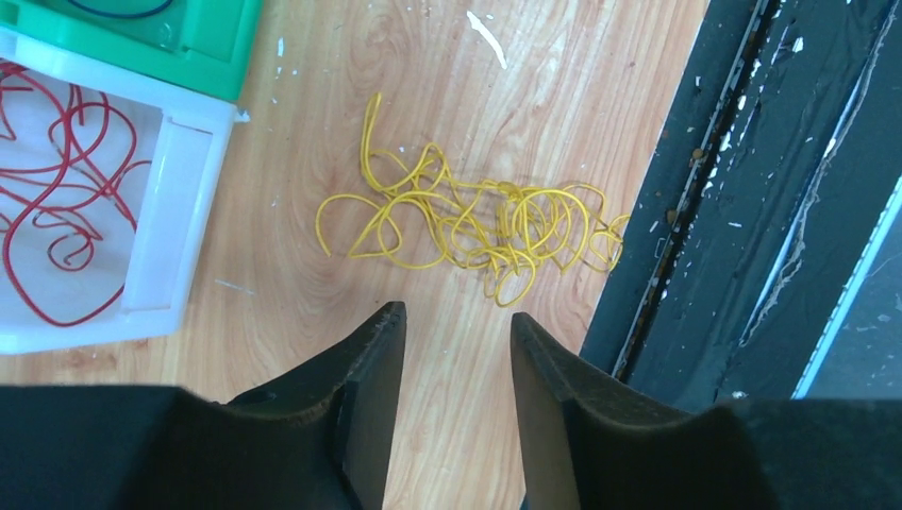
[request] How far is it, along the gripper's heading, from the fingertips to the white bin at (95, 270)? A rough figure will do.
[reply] About 6 centimetres
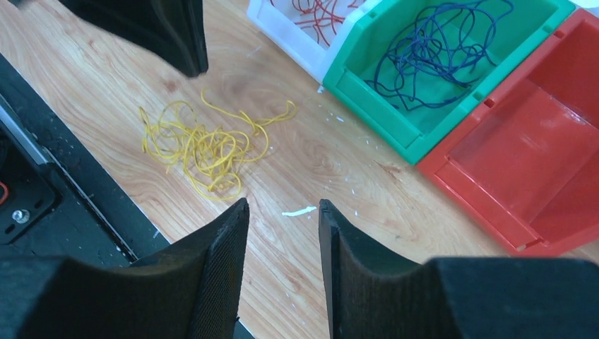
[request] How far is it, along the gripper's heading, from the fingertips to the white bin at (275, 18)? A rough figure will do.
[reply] About 24 centimetres
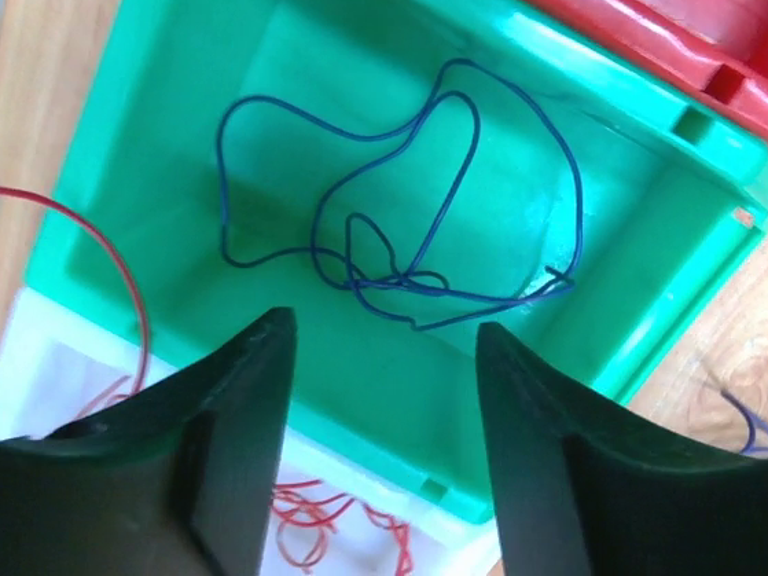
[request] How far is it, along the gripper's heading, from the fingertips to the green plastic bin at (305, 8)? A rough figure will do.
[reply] About 11 centimetres
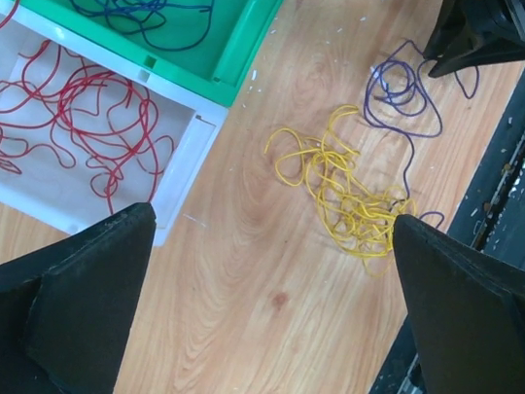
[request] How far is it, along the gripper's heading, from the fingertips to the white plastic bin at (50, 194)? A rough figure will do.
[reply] About 9 centimetres
